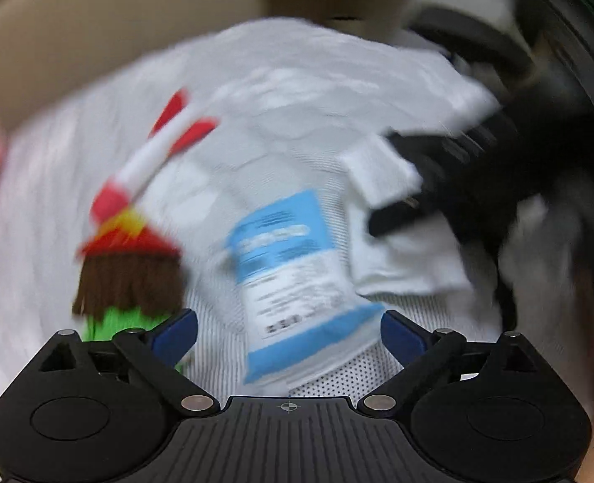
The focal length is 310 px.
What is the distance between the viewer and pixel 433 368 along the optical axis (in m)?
0.07

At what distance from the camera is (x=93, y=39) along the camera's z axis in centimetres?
46.7

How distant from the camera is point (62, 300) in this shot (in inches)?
8.15

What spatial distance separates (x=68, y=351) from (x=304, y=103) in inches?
13.50

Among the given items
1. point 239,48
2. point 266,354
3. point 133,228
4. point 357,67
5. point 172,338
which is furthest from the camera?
point 239,48

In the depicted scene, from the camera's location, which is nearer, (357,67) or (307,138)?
(307,138)

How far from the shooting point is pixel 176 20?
554 millimetres

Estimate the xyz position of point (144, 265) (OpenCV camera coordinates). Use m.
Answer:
(-0.089, 0.014, 0.166)

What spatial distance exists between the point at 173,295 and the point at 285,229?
7.7 centimetres

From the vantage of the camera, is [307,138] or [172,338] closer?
[172,338]

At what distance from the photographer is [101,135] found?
0.36 m

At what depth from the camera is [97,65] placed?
1.674 feet

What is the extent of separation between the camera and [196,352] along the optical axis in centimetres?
17.8

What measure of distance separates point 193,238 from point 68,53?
62.3 centimetres

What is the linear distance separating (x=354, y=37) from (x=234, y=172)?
434mm

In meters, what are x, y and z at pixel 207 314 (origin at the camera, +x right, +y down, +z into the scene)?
(-0.058, 0.048, 0.196)

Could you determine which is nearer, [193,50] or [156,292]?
[156,292]

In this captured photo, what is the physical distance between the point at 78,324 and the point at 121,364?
0.554 feet

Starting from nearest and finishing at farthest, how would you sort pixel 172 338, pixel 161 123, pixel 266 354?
pixel 172 338
pixel 266 354
pixel 161 123

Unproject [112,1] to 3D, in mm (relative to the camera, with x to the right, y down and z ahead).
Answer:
(-399, -527, 434)

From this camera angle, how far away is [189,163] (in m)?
0.29

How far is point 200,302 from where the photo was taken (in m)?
0.20

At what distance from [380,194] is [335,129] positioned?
0.15 meters
